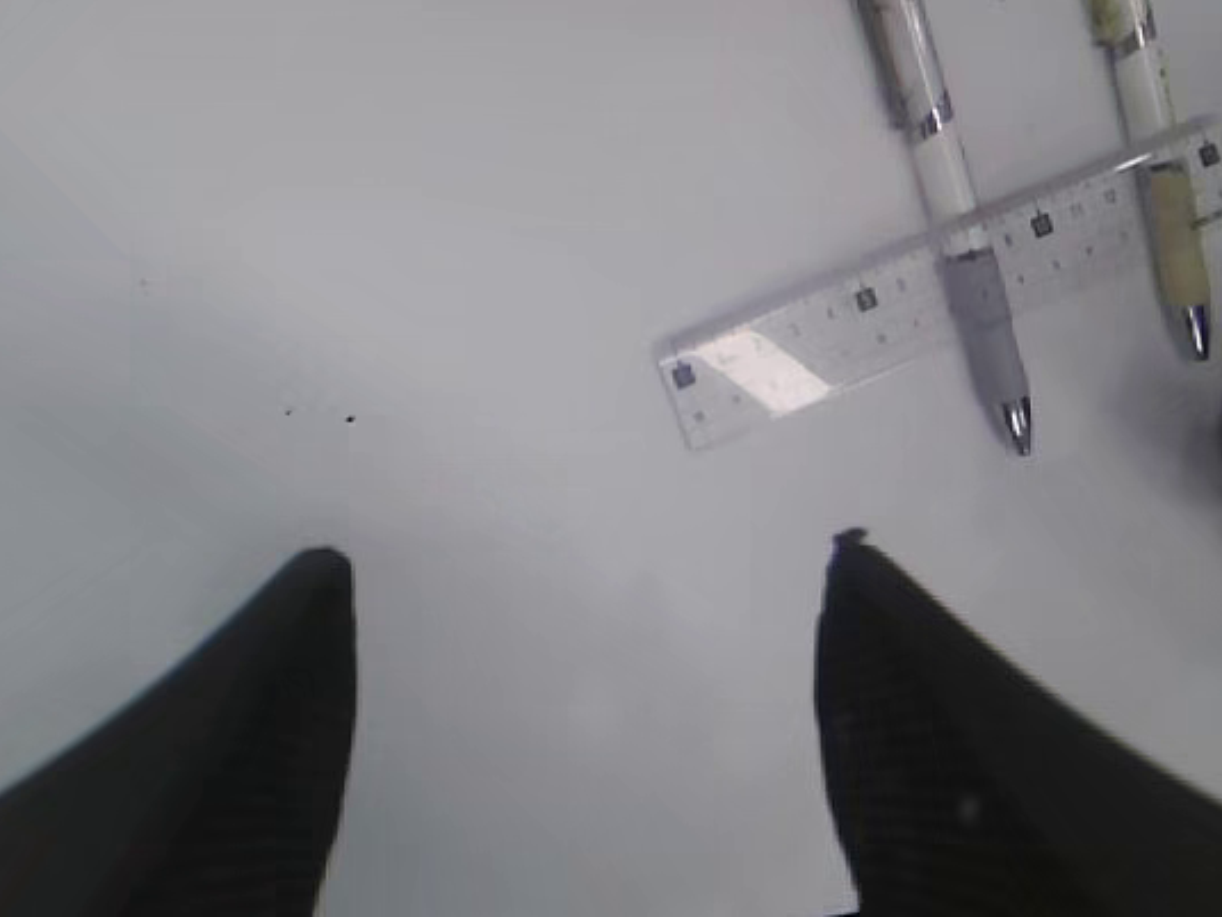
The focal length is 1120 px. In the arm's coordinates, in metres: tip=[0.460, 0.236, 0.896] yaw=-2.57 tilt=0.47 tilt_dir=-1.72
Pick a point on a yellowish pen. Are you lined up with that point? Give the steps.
Yellowish pen: pixel (1143, 76)
Going straight down, the gripper lands at: (392, 466)
Error right in the picture ≈ 0.194 m
Error up in the picture ≈ 0.095 m
Picture right, in the arm's axes = (cos(yaw), sin(yaw)) = (cos(-2.57), sin(-2.57)) = (-0.841, -0.541)
Picture up, in the arm's axes = (-sin(yaw), cos(yaw)) = (0.541, -0.841)
Move = error right * picture right + error up * picture up = 0.194 * (-0.841, -0.541) + 0.095 * (0.541, -0.841) = (-0.112, -0.185) m
Target = tip + move = (0.460, 0.236) + (-0.112, -0.185) = (0.348, 0.051) m
Length of the move = sqrt((-0.112)^2 + (-0.185)^2) = 0.216 m
Lined up (within 0.02 m)? 0.216 >= 0.02, so no
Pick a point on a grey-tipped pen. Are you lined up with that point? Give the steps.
Grey-tipped pen: pixel (938, 165)
Going straight down, the gripper lands at: (392, 466)
Error right in the picture ≈ 0.133 m
Error up in the picture ≈ 0.070 m
Picture right, in the arm's axes = (cos(yaw), sin(yaw)) = (cos(-2.57), sin(-2.57)) = (-0.841, -0.541)
Picture up, in the arm's axes = (-sin(yaw), cos(yaw)) = (0.541, -0.841)
Move = error right * picture right + error up * picture up = 0.133 * (-0.841, -0.541) + 0.070 * (0.541, -0.841) = (-0.074, -0.131) m
Target = tip + move = (0.460, 0.236) + (-0.074, -0.131) = (0.386, 0.105) m
Length of the move = sqrt((-0.074)^2 + (-0.131)^2) = 0.150 m
Lined up (within 0.02 m)? 0.150 >= 0.02, so no
